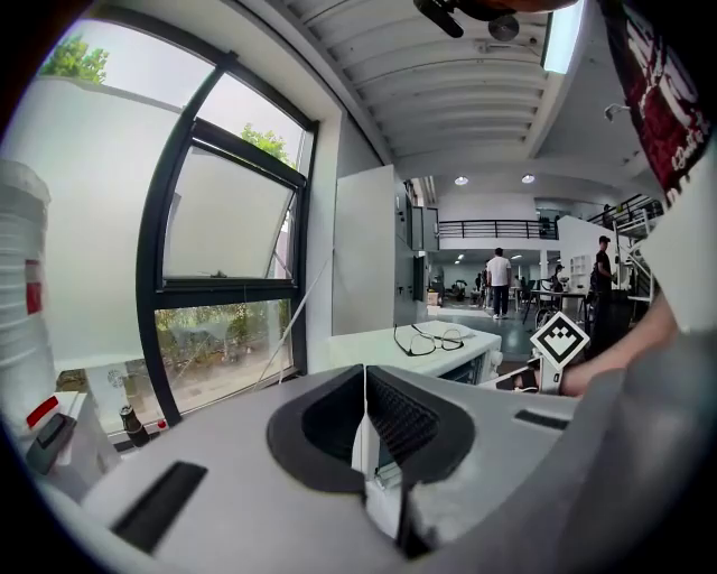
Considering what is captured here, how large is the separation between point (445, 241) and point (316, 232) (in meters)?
5.73

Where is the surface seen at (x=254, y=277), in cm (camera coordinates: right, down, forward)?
(-81.3, -4.6, 116.2)

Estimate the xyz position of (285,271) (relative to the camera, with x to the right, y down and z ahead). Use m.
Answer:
(-0.578, -0.089, 1.211)

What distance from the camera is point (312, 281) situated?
1183mm

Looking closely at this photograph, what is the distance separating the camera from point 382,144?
170.1 cm

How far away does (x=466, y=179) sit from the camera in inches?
192.94

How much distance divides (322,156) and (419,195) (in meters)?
5.81

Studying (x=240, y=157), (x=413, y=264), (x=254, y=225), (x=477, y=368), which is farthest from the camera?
(x=413, y=264)

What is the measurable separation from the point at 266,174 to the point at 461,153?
2247mm

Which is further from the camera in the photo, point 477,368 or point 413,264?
point 413,264

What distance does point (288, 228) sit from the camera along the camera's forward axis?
120.3 cm

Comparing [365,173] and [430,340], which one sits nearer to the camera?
[430,340]

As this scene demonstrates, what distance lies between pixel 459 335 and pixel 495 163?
2.41m

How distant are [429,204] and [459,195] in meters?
1.16

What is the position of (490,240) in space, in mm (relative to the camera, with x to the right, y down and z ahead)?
(4413, -1483, 4900)

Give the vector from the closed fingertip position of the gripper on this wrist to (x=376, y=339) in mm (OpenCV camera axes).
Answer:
(32, 90, 312)

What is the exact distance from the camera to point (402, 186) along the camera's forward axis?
3.660ft

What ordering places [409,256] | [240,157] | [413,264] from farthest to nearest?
[413,264], [409,256], [240,157]

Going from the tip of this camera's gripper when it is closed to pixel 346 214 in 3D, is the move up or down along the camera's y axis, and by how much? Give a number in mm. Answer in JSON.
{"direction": "up", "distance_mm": 502}

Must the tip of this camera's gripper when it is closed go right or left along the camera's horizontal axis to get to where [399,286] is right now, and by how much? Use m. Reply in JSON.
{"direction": "right", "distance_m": 0.220}

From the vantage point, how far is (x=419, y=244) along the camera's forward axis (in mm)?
1415

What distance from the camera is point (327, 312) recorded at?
112.2 centimetres

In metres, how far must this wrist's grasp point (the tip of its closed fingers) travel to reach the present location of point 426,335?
0.35

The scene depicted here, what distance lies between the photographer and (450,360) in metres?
0.29

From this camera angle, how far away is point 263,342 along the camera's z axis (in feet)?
3.62

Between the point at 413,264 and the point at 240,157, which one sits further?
the point at 413,264

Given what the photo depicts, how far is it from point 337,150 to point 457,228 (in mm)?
5769
